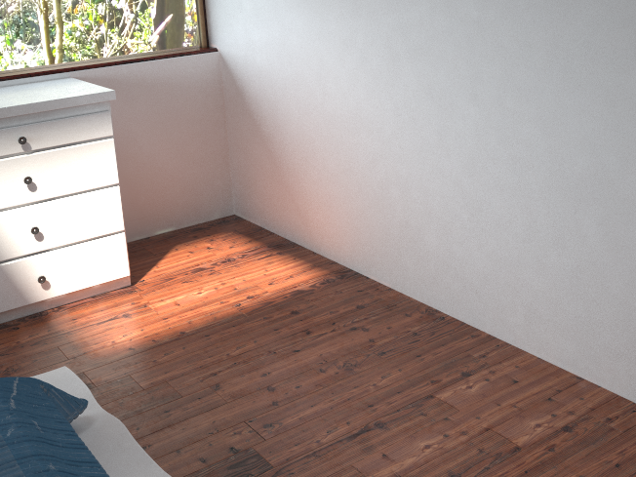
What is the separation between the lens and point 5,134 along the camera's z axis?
340 cm

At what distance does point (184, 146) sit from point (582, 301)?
2.43m

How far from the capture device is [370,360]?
307 cm

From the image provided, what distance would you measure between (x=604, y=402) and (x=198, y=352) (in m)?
1.43

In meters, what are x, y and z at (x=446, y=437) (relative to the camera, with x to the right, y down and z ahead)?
(0.38, 0.58, 2.60)

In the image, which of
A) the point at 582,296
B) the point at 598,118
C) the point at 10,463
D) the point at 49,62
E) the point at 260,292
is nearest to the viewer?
the point at 10,463

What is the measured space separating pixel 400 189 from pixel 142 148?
1566mm

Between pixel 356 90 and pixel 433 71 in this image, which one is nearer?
pixel 433 71

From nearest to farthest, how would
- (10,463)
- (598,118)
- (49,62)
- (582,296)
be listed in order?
(10,463) → (598,118) → (582,296) → (49,62)

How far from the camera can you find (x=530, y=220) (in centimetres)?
285

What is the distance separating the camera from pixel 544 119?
266cm

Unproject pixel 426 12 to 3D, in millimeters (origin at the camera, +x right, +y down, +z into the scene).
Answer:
(394, -818, 3001)

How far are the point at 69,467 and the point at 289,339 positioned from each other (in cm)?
122

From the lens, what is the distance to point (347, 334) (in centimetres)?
328

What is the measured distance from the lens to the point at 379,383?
9.58 ft

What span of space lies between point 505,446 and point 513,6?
1.34 m

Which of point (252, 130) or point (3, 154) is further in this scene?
point (252, 130)

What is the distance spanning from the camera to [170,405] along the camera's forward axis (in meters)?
2.91

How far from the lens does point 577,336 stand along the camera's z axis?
9.20ft

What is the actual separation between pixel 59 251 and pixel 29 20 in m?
1.17

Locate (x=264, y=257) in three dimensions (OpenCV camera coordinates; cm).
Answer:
(-25, 8, 410)

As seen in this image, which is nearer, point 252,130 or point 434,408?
point 434,408

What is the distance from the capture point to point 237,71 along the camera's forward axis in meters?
4.33
